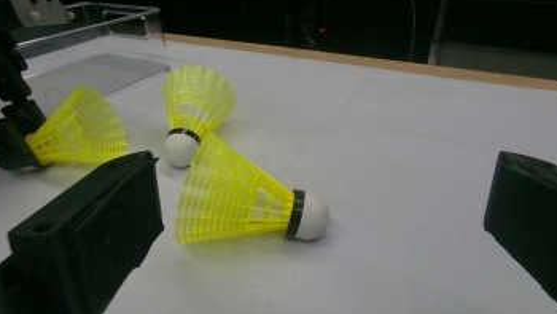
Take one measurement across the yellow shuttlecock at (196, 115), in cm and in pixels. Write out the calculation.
Actual size ≈ 4.8 cm
Opposite edges: (167, 115), (226, 117)
Size in pixels = √((226 − 167)² + (117 − 115)²) = 59 px
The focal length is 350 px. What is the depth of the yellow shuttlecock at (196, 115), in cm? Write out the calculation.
Depth = focal length × actual size ÷ size in pixels = 350 × 4.8 ÷ 59 = 28.5 cm
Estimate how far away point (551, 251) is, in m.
0.071
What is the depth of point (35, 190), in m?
0.251
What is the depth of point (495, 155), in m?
0.277
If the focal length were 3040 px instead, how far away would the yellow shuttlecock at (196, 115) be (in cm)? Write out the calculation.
Depth = focal length × actual size ÷ size in pixels = 3040 × 4.8 ÷ 59 = 247.3 cm
